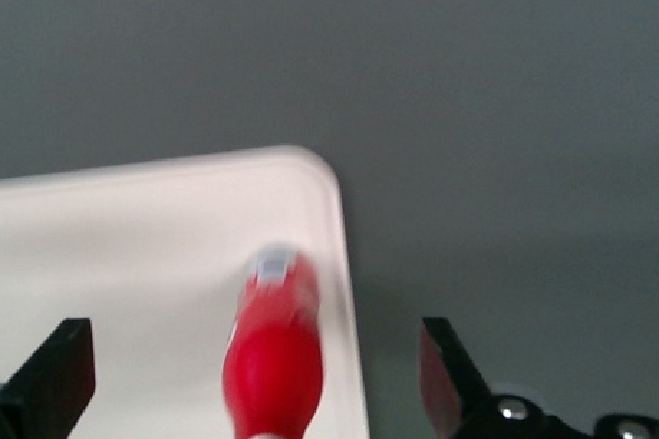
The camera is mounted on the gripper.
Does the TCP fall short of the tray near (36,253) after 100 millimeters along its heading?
yes
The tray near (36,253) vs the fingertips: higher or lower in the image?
higher
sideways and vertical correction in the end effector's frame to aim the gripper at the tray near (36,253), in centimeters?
left: 16.3 centimeters; down: 5.4 centimeters
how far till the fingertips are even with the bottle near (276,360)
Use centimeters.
9.3 centimeters
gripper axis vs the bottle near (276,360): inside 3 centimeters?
no
